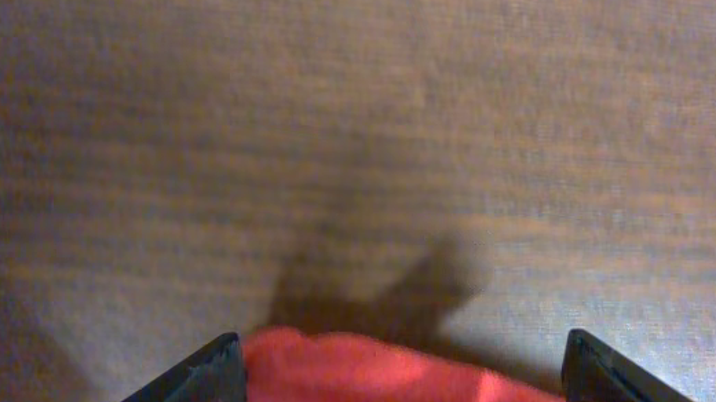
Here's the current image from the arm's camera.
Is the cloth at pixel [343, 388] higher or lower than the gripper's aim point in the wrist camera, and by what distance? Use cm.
1.7 cm down.
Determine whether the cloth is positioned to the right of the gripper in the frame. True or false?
False.
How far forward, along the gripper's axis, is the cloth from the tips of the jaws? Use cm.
0.6 cm.
